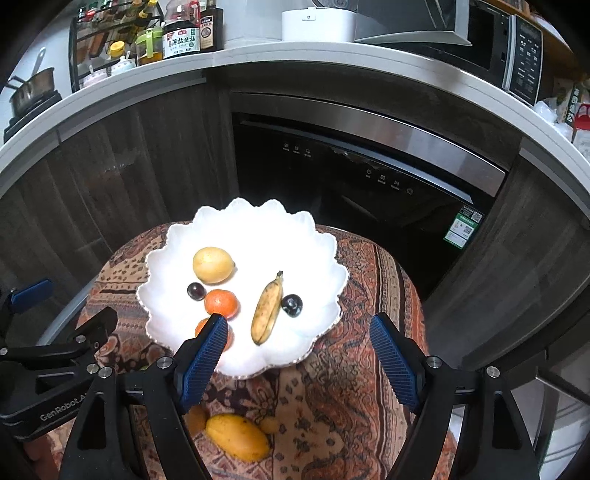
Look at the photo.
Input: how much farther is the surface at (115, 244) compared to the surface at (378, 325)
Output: I'd say 30.3 centimetres.
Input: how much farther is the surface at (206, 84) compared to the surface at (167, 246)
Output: I'd say 8.6 centimetres.
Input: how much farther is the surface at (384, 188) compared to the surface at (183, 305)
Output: I'd say 8.9 centimetres.
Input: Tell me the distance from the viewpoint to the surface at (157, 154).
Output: It's 40.2 centimetres away.
